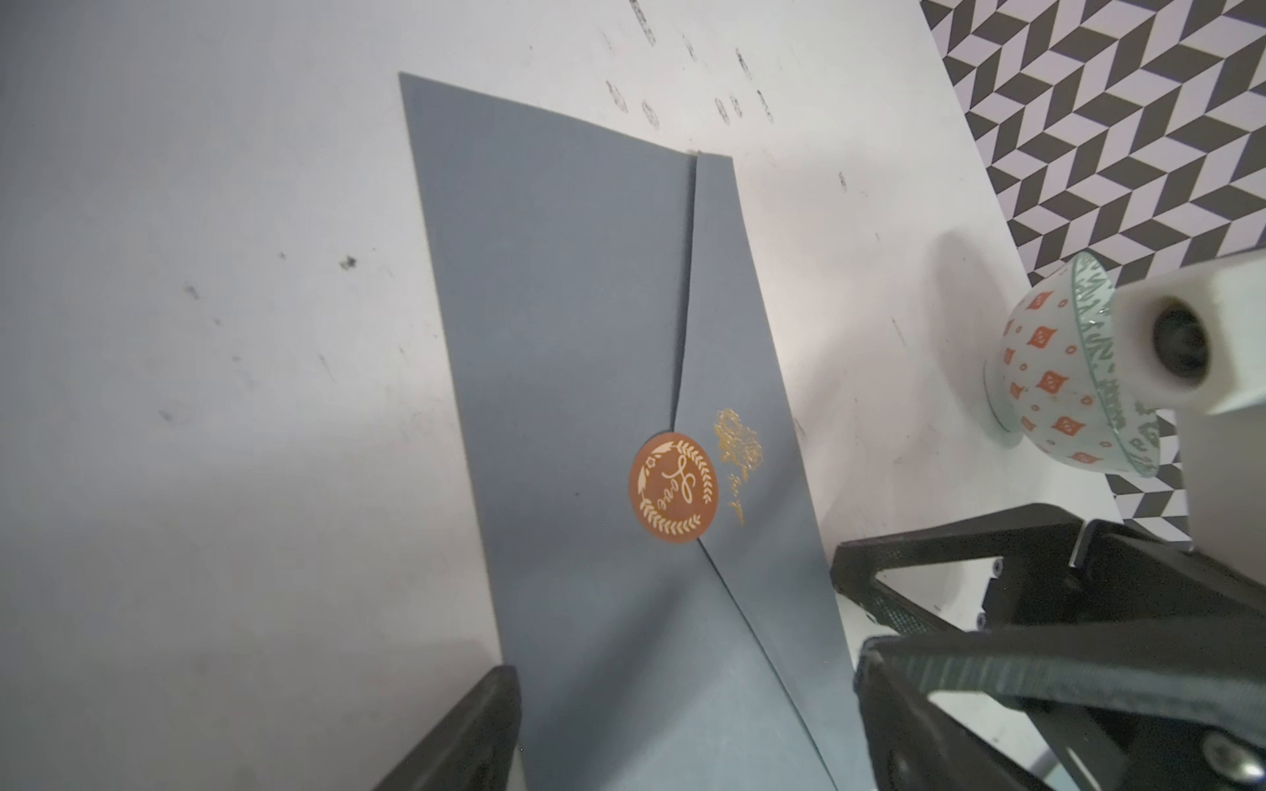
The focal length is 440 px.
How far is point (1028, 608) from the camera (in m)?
0.148
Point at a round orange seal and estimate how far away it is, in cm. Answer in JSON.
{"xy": [674, 476], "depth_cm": 13.5}
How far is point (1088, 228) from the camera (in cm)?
38.4
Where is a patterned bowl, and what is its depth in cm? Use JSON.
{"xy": [1057, 393], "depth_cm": 22.7}
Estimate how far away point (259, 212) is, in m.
0.094
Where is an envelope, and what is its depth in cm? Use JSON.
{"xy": [674, 649], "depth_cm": 12.5}
